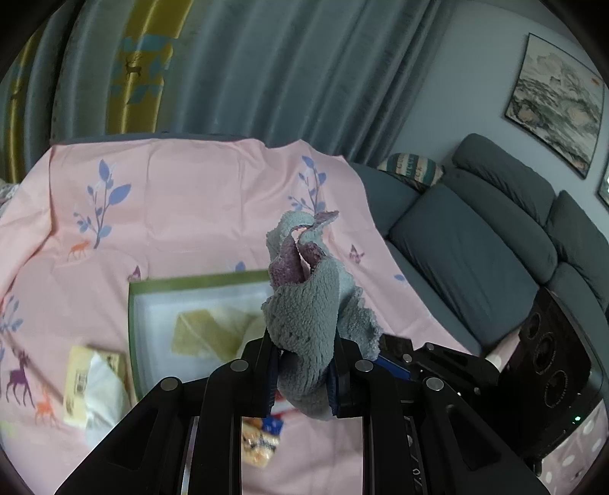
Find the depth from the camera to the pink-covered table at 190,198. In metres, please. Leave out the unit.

0.503

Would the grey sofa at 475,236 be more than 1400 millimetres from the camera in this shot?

No.

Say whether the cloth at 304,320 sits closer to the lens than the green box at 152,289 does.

Yes.

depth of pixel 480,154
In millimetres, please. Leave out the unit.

763

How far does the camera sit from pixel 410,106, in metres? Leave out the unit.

1.115

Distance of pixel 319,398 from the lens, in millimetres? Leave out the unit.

95

